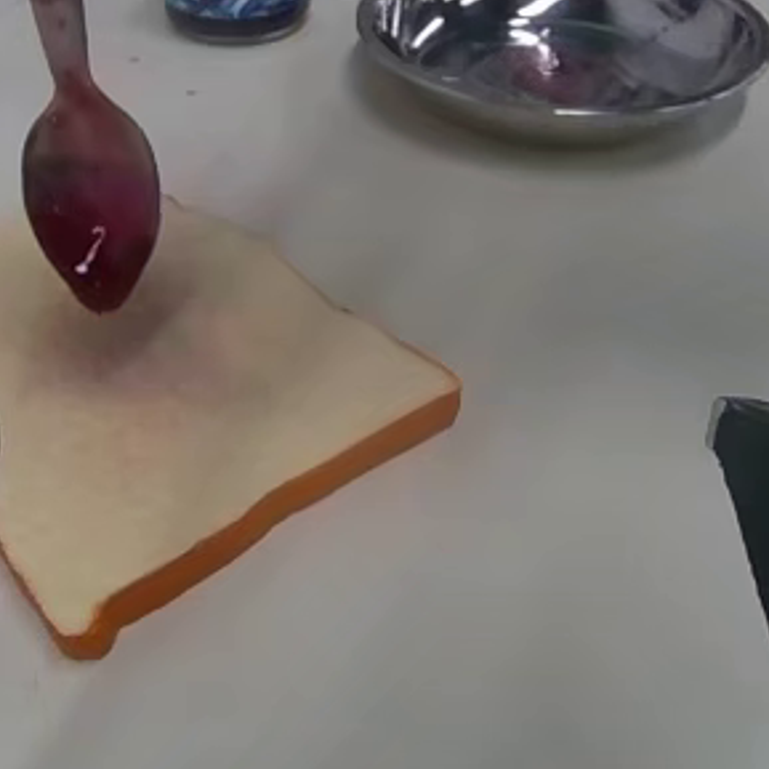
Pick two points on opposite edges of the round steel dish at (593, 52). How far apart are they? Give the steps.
Real span ≈ 12.6 cm
Endpoints: (408, 84), (767, 23)
Apparent span = √((767 − 408)² + (84 − 23)²) = 364 px
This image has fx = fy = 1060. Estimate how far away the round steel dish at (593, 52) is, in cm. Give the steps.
Distance = focal length × real span ÷ apparent span = 1060 × 12.6 ÷ 364 = 36.7 cm
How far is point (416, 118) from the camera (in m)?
0.36
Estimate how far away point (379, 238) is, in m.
0.31
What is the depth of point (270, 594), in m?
0.21
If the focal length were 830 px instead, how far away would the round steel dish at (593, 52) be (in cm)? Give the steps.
Distance = focal length × real span ÷ apparent span = 830 × 12.6 ÷ 364 = 28.7 cm
